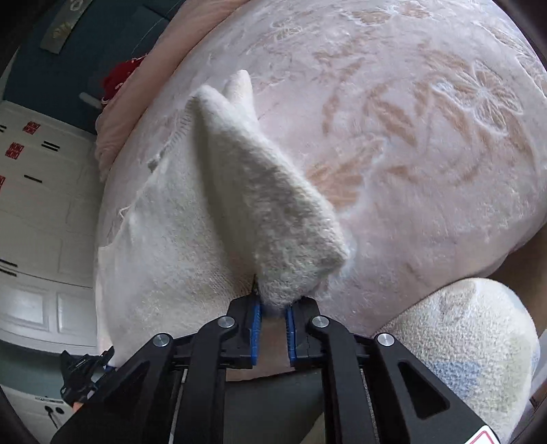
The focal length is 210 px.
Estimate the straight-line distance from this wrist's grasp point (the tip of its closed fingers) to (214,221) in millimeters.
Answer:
60

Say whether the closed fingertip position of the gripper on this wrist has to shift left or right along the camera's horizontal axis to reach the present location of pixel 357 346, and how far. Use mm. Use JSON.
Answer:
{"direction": "right", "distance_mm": 29}

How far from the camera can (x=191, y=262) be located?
144 mm

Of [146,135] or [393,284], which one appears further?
[146,135]

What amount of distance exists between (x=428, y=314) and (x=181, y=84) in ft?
2.024

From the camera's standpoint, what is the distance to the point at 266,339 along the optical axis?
111mm

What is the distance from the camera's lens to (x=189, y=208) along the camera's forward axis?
152 mm

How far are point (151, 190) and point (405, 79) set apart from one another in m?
0.239

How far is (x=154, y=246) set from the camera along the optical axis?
173mm

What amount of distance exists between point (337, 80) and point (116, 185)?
72.4cm

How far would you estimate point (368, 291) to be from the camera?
0.087m

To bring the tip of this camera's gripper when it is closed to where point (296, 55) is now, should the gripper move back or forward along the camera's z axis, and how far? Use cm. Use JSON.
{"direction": "forward", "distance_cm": 3.6}

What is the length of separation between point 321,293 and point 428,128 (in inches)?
4.21

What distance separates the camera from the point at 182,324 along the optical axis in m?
0.143

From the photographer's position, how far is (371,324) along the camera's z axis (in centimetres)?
8.4

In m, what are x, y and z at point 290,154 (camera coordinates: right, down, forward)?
(0.010, -0.050, 0.136)

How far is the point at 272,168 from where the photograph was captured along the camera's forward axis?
0.099 metres

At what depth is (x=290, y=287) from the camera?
0.303 feet

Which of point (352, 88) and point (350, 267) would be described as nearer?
point (350, 267)

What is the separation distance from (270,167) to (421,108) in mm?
97

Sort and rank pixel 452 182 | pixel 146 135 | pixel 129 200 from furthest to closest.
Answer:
pixel 146 135
pixel 129 200
pixel 452 182

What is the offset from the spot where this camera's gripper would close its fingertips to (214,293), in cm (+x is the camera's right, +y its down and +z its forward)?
(-4.1, 0.5, 0.1)

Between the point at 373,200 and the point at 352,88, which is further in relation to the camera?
the point at 352,88

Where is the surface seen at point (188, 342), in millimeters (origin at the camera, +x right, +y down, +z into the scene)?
(-34, 44, 70)

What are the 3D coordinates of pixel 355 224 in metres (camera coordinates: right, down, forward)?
(0.039, -0.003, 0.098)

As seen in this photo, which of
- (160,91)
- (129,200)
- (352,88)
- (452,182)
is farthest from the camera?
(160,91)

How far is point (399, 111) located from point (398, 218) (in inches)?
2.59
